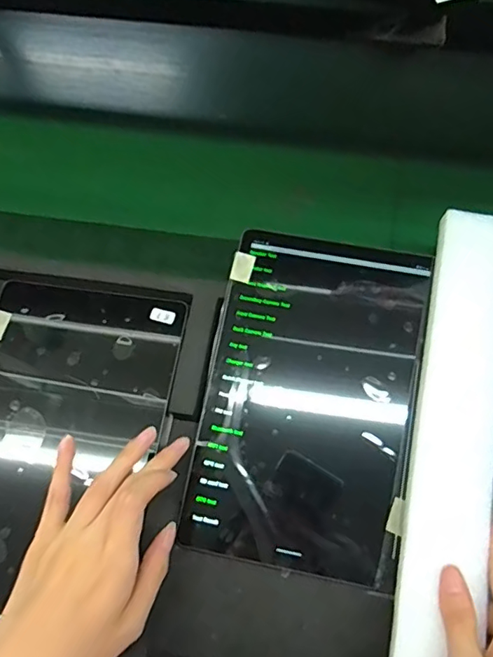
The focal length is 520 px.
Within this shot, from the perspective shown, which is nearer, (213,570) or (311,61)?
(213,570)

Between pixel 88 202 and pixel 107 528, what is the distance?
0.372 metres

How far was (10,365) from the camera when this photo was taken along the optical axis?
4.022 ft

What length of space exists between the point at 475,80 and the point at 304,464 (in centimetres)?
50.9

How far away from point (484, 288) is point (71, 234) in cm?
36.9

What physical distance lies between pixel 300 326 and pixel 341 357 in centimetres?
4.1

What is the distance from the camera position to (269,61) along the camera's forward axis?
63.9 centimetres

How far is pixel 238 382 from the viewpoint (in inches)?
16.26

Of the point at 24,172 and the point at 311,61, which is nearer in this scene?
the point at 24,172

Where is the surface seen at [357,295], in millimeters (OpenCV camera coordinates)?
(90, -27, 421)

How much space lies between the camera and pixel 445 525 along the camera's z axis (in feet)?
1.111

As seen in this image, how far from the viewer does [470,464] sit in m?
0.356

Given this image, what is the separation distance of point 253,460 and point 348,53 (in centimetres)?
50.1

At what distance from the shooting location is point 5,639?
0.291 metres

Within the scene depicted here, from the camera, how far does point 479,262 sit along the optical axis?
0.405 m

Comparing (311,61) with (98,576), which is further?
(311,61)

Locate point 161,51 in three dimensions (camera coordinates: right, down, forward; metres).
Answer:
(-0.101, -0.330, 0.633)

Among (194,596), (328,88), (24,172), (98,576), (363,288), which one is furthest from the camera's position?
(328,88)

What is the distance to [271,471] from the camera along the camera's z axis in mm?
393

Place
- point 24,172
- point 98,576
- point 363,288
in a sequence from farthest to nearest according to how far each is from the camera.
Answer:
point 24,172 → point 363,288 → point 98,576

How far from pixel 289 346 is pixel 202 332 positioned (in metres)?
0.072

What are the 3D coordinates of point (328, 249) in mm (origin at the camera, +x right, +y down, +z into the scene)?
(69, -66, 436)

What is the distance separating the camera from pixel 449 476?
0.352 meters
